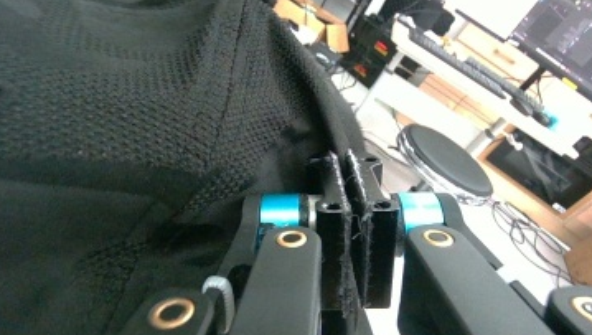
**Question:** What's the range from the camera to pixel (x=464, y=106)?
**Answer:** Approximately 1.76 meters.

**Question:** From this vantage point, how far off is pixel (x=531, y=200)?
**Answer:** It's about 2.32 meters away.

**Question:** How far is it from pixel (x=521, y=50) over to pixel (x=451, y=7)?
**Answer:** Looks like 0.36 meters.

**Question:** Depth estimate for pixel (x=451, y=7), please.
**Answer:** Roughly 1.45 meters from the viewpoint.

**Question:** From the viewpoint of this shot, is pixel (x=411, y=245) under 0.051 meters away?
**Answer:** No.

